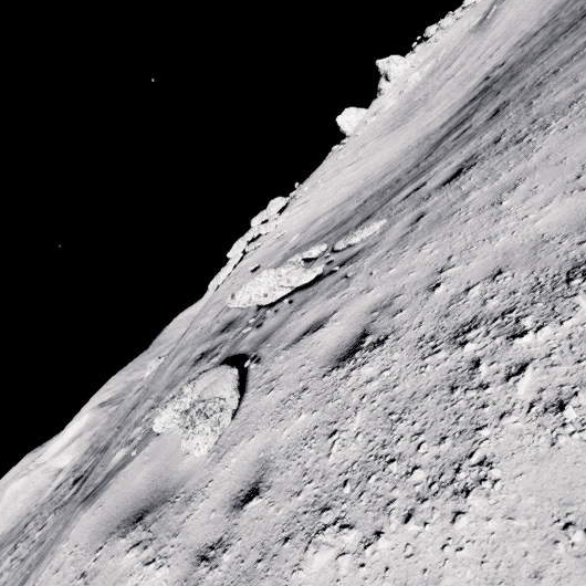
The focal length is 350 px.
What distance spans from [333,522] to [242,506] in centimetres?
79

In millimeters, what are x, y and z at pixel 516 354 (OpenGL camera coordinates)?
(1181, -326, -1857)

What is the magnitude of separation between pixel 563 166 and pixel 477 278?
5.39 feet

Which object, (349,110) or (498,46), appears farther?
(349,110)

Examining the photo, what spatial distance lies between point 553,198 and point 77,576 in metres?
5.11

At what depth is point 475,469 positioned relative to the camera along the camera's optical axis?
4.89 ft

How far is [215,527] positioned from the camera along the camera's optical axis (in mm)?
2259

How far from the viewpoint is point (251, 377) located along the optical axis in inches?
159

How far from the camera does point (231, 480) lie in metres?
2.58

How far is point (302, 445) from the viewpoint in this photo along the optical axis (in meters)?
2.39

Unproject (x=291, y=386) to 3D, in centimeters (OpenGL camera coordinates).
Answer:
(-1, -85, -319)

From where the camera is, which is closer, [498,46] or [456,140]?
[456,140]

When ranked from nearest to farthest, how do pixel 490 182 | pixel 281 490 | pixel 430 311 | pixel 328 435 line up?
pixel 281 490 < pixel 328 435 < pixel 430 311 < pixel 490 182

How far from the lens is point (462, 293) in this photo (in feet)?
8.70

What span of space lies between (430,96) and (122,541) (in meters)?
28.6

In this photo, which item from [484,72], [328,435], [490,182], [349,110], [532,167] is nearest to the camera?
[328,435]

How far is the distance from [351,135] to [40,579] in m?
35.7

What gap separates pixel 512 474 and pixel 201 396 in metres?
2.99

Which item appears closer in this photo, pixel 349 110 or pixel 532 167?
pixel 532 167

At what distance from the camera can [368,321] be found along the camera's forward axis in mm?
3269

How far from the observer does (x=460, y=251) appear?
323cm

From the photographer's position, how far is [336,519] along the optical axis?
5.67ft

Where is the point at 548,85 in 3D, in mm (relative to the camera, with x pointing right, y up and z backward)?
(4554, 3679, -6402)
